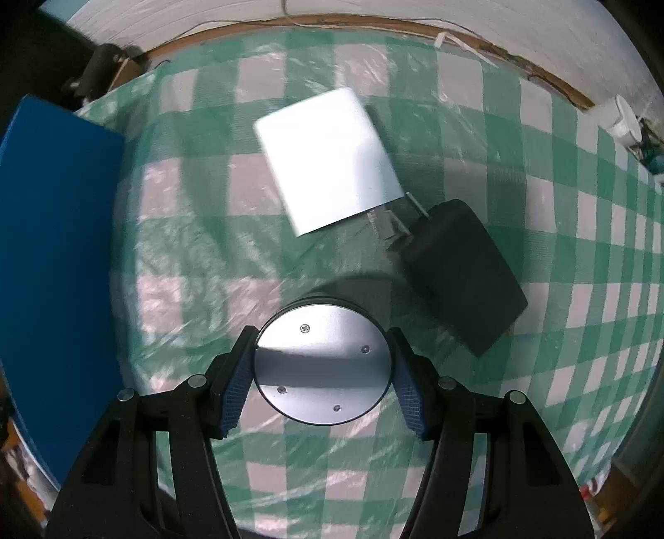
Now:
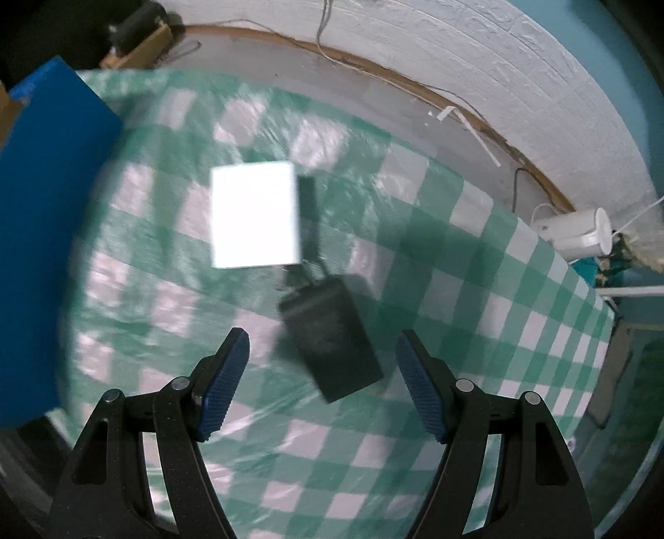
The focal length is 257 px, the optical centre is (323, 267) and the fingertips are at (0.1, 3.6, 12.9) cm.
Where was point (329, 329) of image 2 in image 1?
[464, 265]
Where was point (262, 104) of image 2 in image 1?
[277, 51]
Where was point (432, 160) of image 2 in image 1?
[483, 62]
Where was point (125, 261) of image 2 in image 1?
[177, 274]
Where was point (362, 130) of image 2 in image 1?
[403, 45]
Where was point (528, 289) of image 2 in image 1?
[604, 181]
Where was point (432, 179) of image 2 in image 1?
[491, 80]
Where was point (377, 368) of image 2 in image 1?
[522, 297]
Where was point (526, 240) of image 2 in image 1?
[589, 129]
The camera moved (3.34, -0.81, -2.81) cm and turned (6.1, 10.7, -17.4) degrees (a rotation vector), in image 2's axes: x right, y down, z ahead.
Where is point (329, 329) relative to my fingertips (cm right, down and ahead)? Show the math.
Match in image 1: (464, 265)
Lens distortion: too large to triangulate
Depth ≈ 12.8 cm
Right of the camera = (x − centre x) × depth / focal length = (329 − 323) × 12.8 / 257 = 0.3 cm
Down from the camera = (y − centre y) × depth / focal length = (329 − 267) × 12.8 / 257 = 3.1 cm
Offset = (right, down, depth) − fingertips = (0.3, 3.1, 12.8) − (0.1, 3.6, 12.9) = (0.2, -0.5, -0.1) cm
Between the fingers? yes
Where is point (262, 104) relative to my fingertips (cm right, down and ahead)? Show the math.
Match in image 1: (277, 51)
Lens distortion: too large to triangulate
Depth ≈ 15.4 cm
Right of the camera ≈ -4.4 cm
Down from the camera ≈ -11.7 cm
Offset = (right, down, depth) − fingertips = (-4.4, -11.7, 15.4) − (0.1, 3.6, 12.9) = (-4.5, -15.3, 2.5) cm
Between the fingers? no
